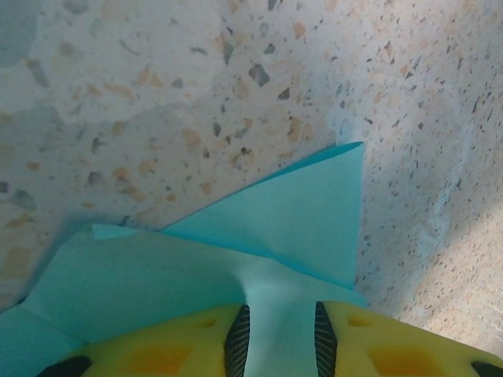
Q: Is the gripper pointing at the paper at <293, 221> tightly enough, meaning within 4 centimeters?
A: Yep.
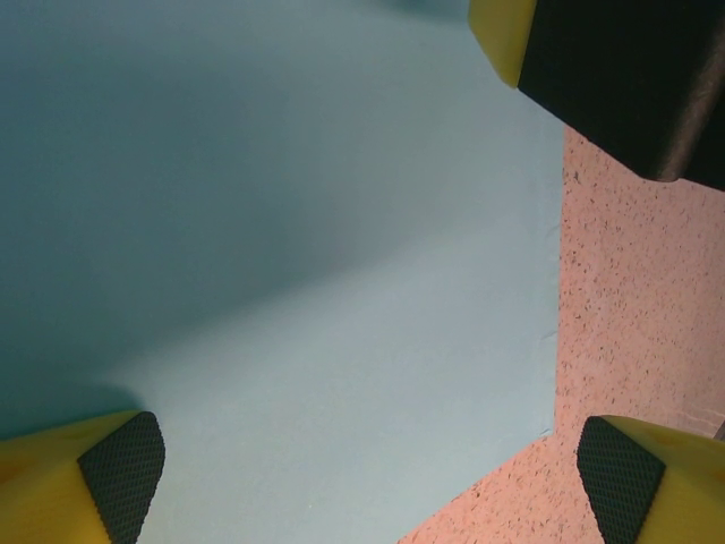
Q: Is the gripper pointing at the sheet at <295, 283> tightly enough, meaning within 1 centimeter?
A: Nope.
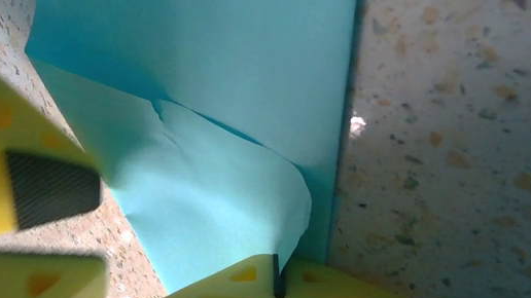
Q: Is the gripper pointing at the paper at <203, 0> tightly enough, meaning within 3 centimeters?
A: Nope.
